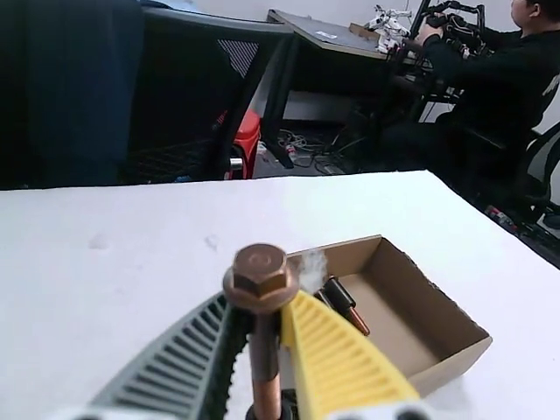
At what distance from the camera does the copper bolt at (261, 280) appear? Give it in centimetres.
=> 10.9
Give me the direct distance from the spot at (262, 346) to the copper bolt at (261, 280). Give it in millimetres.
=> 34
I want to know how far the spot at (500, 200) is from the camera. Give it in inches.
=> 64.9
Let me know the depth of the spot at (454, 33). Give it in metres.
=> 1.846
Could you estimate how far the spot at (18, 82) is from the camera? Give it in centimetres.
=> 55.7
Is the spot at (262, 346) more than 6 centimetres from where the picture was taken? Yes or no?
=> yes
